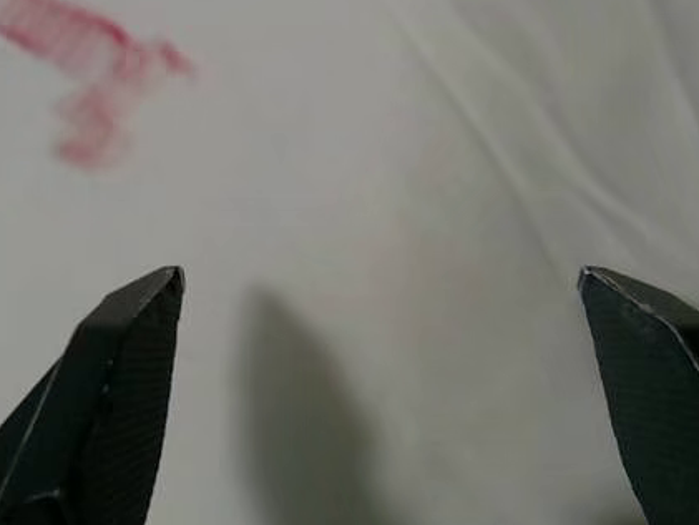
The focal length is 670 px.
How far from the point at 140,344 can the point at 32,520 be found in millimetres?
26

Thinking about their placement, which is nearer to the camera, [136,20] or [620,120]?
[620,120]

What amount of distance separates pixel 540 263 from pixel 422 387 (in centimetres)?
3.0

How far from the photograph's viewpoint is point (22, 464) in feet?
0.22

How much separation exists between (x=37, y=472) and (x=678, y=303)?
7.8cm

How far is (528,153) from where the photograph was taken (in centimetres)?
12.1

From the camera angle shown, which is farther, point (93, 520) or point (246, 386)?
point (246, 386)

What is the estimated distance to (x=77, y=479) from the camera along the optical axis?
0.07 m

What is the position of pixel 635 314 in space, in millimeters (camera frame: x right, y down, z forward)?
(38, 7, 92)

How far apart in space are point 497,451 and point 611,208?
4.5cm

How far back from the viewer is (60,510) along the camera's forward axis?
67 millimetres

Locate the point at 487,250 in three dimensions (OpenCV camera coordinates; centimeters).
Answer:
(2.4, -0.2, 11.9)

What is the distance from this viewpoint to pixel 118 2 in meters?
0.17

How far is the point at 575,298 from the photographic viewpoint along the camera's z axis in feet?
0.38

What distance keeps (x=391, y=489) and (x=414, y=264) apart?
1.49 inches

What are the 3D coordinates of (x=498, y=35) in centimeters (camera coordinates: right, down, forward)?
(2.8, -4.3, 12.6)

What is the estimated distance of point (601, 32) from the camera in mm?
123

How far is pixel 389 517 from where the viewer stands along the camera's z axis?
116 mm

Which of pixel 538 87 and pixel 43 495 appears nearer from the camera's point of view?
pixel 43 495

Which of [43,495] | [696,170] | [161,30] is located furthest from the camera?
[161,30]

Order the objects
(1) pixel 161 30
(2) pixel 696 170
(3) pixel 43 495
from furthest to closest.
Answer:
(1) pixel 161 30, (2) pixel 696 170, (3) pixel 43 495

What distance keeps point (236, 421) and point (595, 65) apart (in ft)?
0.30

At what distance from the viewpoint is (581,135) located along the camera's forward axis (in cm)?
11.9
